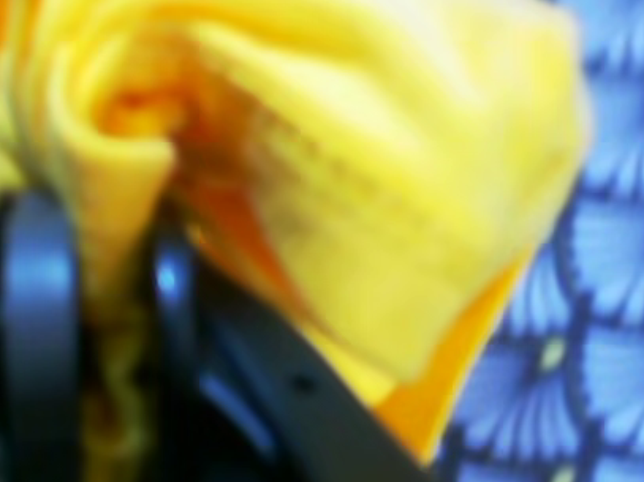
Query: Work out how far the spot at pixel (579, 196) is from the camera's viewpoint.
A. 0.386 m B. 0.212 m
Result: B.
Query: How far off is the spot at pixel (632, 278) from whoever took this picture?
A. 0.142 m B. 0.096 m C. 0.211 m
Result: C.
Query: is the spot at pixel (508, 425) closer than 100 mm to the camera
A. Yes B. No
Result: B.
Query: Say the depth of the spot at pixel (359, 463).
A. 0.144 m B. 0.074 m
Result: B.
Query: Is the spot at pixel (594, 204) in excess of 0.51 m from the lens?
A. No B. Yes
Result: A.
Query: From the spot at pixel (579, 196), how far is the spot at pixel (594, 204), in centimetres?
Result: 0.4 cm
